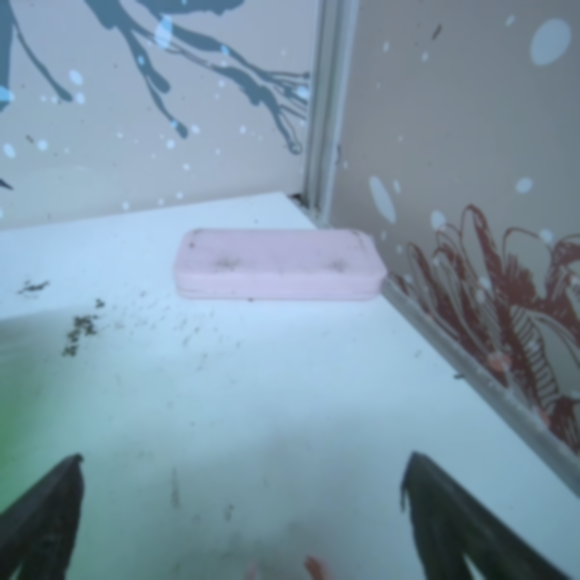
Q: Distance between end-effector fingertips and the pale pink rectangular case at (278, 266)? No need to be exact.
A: 0.22 m.
